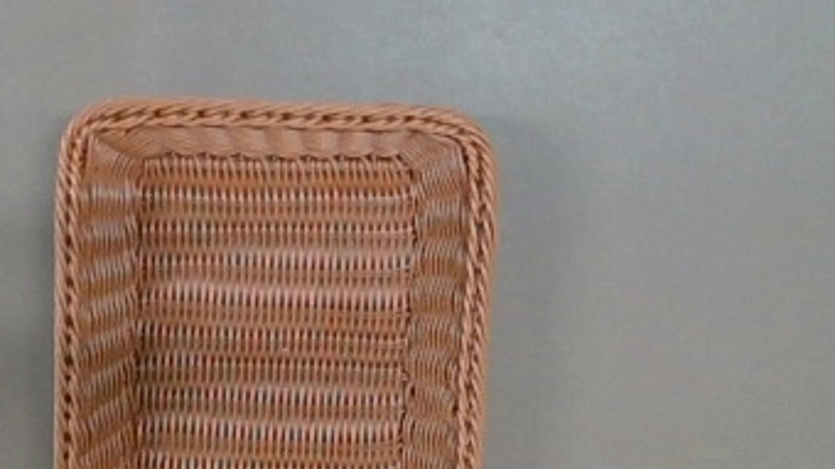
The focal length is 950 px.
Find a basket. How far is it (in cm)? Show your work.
Pixel: (276, 263)
Edges: (56, 387), (481, 400)
Apparent span = sqrt((481 - 56)**2 + (400 - 387)**2) = 425 px
Physical span ~ 24.1 cm
Distance from the camera = focal length * physical span / apparent span = 950 * 24.1 / 425 = 53.9 cm
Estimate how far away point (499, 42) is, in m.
0.58
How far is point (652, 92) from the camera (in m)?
0.58
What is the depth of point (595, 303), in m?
0.59
